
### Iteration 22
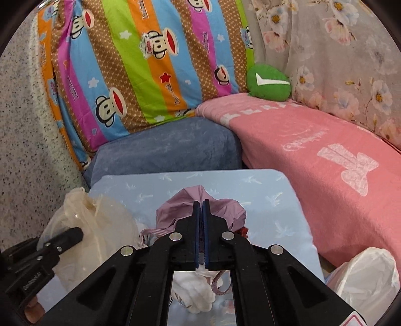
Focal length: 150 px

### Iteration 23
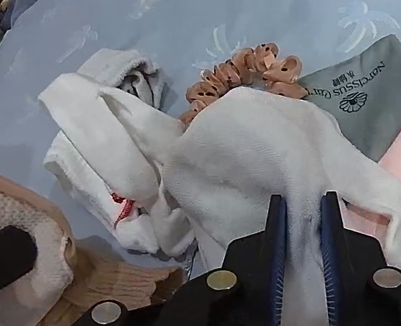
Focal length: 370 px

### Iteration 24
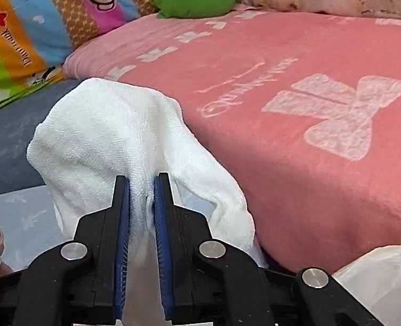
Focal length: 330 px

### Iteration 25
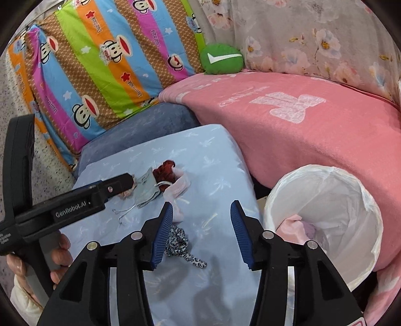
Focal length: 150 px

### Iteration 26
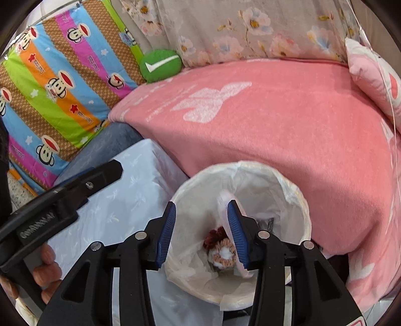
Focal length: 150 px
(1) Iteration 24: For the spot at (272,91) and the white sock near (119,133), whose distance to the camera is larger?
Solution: My answer is the spot at (272,91).
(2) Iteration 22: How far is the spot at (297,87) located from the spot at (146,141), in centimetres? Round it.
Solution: Approximately 108 cm.
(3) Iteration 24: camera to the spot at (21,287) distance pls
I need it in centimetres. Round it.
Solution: About 6 cm from the camera.
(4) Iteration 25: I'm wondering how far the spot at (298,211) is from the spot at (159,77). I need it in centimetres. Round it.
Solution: Close to 114 cm.
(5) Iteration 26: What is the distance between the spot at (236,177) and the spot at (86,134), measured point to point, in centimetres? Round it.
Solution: Roughly 114 cm in a straight line.
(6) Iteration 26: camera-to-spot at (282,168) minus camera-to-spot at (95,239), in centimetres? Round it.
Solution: Around -6 cm, I think.
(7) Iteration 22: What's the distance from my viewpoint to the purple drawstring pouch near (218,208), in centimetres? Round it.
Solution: I'd estimate 16 cm.
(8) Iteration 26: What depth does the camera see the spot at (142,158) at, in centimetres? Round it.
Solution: Close to 47 cm.
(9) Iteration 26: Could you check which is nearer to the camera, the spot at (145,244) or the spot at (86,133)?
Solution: Looks like the spot at (145,244).
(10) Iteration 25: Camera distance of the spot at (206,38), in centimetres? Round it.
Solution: Looks like 98 cm.
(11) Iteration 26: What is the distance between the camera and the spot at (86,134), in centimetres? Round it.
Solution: 91 cm, roughly.
